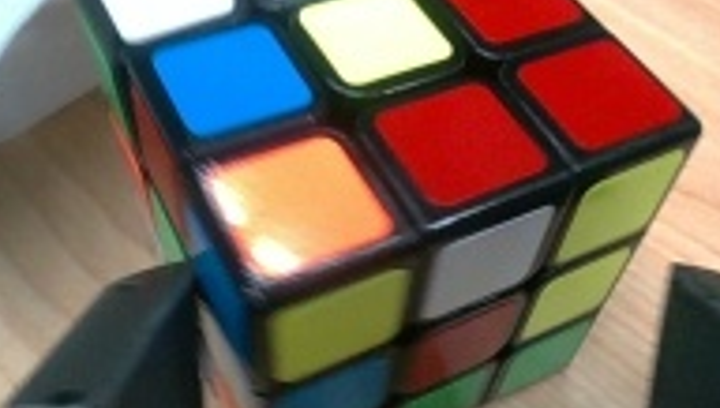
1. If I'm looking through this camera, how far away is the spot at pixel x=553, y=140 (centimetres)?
8.1 centimetres
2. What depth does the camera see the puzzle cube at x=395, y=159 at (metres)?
0.079 metres
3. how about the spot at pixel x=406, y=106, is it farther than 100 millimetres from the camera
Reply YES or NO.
NO
